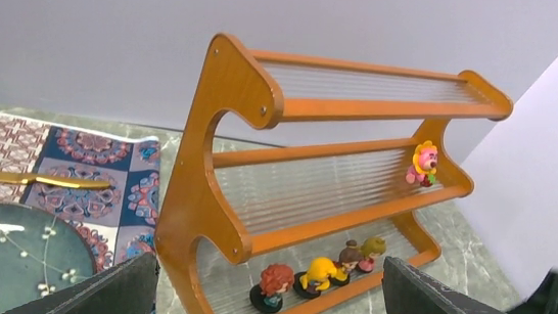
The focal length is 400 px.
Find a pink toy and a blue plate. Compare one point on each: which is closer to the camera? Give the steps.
Pink toy: at (421, 172), depth ≈ 61.4 cm
Blue plate: at (21, 255), depth ≈ 45.1 cm
Comparison: 45.1 < 61.4
Answer: blue plate
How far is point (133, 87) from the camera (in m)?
0.647
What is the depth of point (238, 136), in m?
0.831
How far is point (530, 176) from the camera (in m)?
0.869
